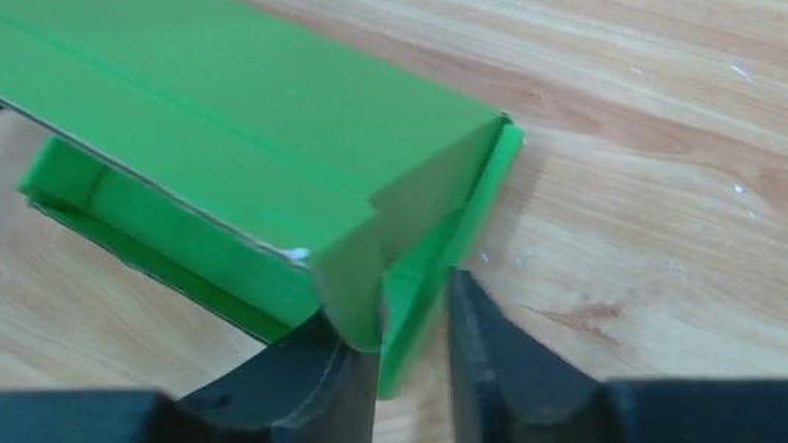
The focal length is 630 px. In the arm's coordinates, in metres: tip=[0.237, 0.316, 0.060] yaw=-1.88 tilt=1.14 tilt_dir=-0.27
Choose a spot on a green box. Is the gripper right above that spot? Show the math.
Green box: at (278, 171)
Where the gripper would land: (390, 287)
Gap right in the image ≈ -0.012 m
Gap up in the image ≈ 0.012 m
Image right, in the arm's axes = (cos(yaw), sin(yaw)) = (cos(-1.88), sin(-1.88)) = (-0.304, -0.953)
Image up, in the arm's axes = (-sin(yaw), cos(yaw)) = (0.953, -0.304)
Move = gap right × image right + gap up × image up = -0.012 × (-0.304, -0.953) + 0.012 × (0.953, -0.304) = (0.015, 0.008) m
Goal = tip + move = (0.237, 0.316) + (0.015, 0.008) = (0.252, 0.324) m
Length of the move = √(0.015² + 0.008²) = 0.017 m
Lined up (within 0.02 m)? 0.017 < 0.02, so yes
